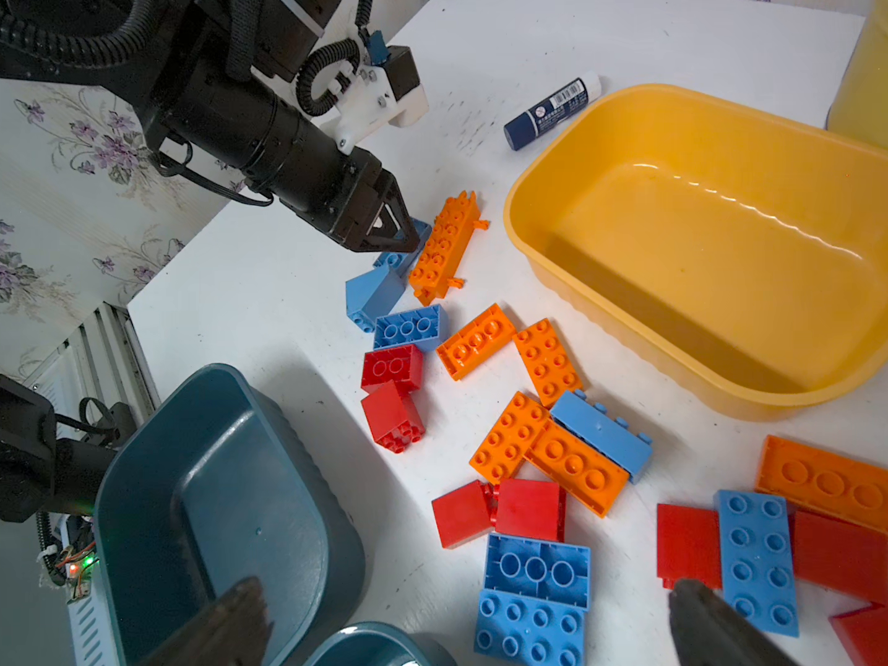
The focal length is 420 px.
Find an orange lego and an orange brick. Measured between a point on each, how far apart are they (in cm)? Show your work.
Orange lego: at (841, 487), depth: about 22.4 cm
Orange brick: at (590, 477), depth: about 27.5 cm
Difference across the image: about 12.0 cm
Depth difference = 27.5 - 22.4 = 5.1 cm
Straight-line distance = sqrt(difference across the image^2 + depth difference^2) = sqrt(12.0^2 + 5.1^2) = 13.0 cm
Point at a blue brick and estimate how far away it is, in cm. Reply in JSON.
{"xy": [755, 528], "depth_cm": 22.4}
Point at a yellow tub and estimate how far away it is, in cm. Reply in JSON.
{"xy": [755, 245], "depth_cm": 30.1}
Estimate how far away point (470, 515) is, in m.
0.286
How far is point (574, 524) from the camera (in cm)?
27.5
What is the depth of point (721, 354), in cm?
28.1
